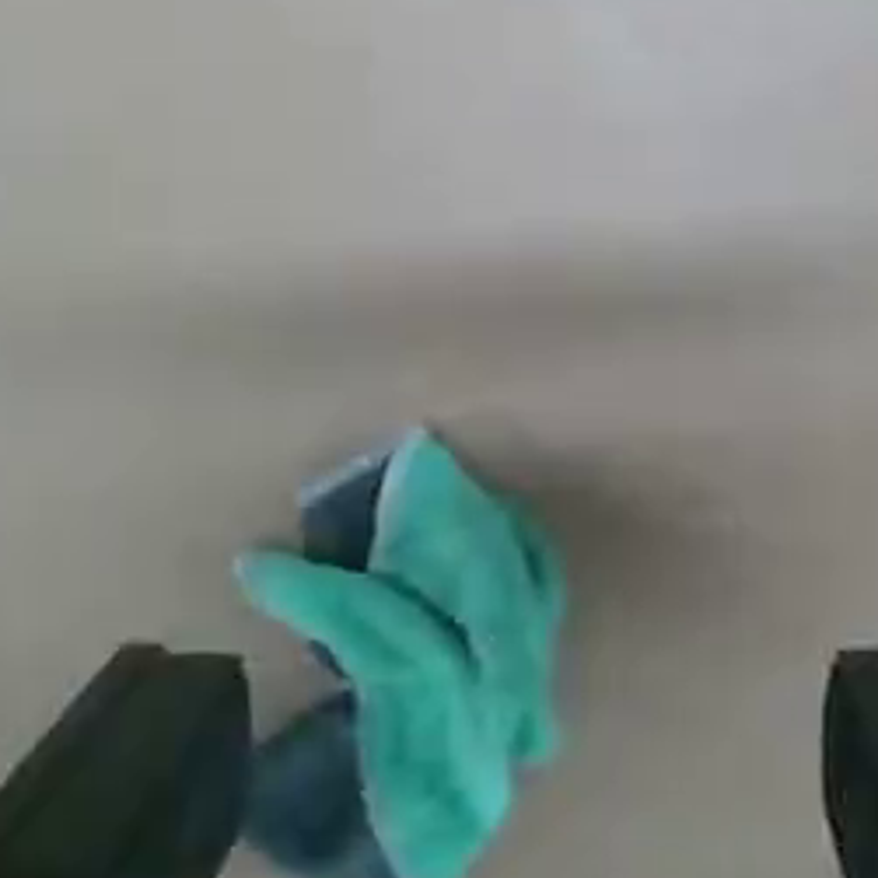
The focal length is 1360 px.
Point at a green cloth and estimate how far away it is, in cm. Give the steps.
Position in the image: (439, 634)
Opposite edges: (357, 706), (565, 596)
Size in pixels = √((565 − 357)² + (706 − 596)²) = 235 px
Real size ≈ 7.2 cm
Depth = focal length × real size ÷ size in pixels = 1360 × 7.2 ÷ 235 = 41.7 cm
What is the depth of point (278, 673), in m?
0.45
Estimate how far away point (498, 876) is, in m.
0.45
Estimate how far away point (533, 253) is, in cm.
43.3
